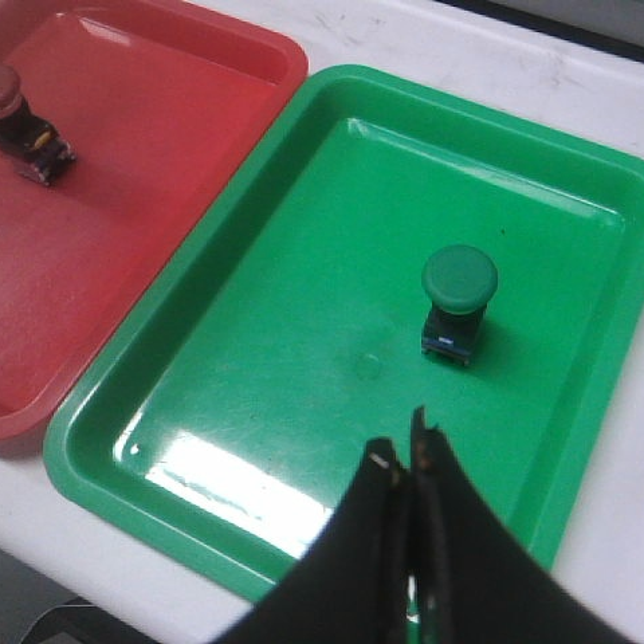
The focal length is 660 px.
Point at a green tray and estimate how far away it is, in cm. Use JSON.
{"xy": [213, 432], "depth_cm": 37.2}
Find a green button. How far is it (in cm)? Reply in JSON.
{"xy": [460, 275], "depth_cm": 33.2}
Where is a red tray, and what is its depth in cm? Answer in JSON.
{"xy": [163, 90], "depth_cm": 49.3}
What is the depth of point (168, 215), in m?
0.441
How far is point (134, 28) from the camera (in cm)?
51.8
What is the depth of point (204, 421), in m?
0.375
